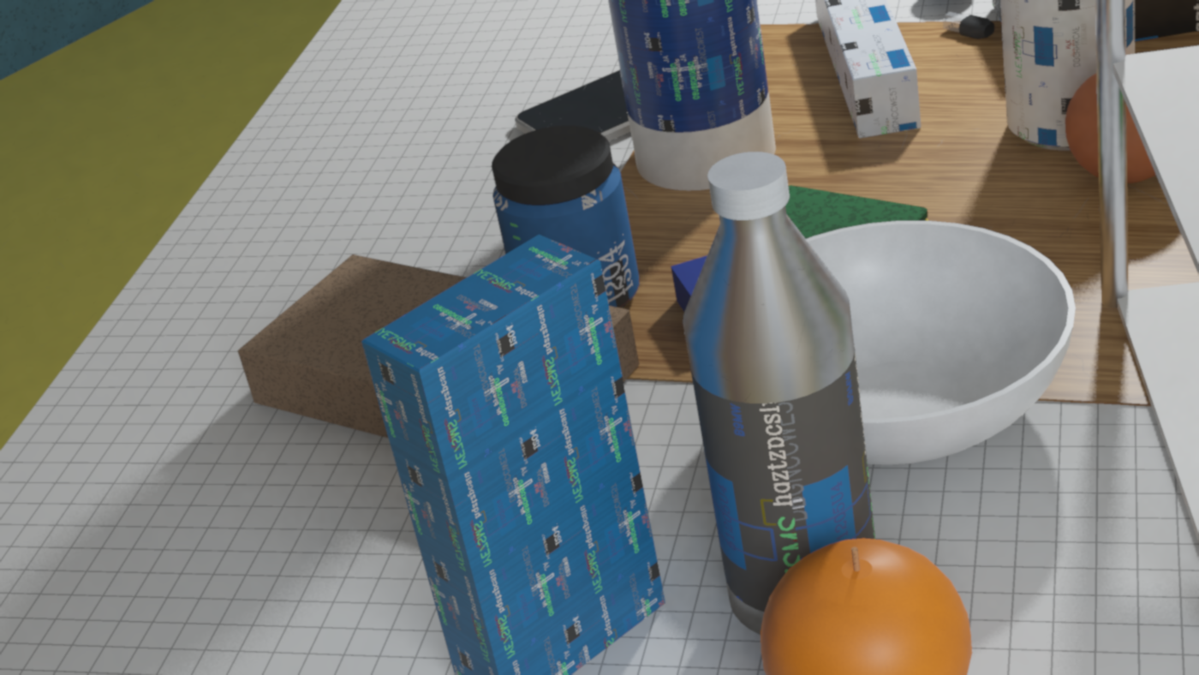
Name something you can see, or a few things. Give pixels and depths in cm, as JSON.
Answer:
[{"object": "box", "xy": [871, 65], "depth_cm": 116.7}, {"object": "plug", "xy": [969, 25], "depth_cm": 126.2}]

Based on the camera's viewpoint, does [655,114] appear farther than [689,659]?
Yes

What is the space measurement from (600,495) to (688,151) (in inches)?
15.47

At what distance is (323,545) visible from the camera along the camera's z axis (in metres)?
0.93

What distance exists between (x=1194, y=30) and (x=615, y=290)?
45.0 cm

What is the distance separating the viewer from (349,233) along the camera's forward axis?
1.19m

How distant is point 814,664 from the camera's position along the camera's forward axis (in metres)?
0.72

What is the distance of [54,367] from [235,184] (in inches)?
54.65

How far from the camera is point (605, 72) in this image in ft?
4.33

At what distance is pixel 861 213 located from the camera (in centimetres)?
105.0

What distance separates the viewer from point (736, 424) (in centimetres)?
76.0

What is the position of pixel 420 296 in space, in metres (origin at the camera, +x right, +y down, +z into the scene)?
(-0.098, -0.022, 1.036)

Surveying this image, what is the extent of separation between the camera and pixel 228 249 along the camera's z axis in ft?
3.92

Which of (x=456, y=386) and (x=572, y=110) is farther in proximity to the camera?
(x=572, y=110)

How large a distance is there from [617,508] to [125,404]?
37.6 centimetres

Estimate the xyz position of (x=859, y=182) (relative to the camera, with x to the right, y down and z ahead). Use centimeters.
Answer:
(15.5, -9.2, 113.4)

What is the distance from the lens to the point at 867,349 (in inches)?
38.51

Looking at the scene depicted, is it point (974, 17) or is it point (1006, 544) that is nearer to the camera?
point (1006, 544)
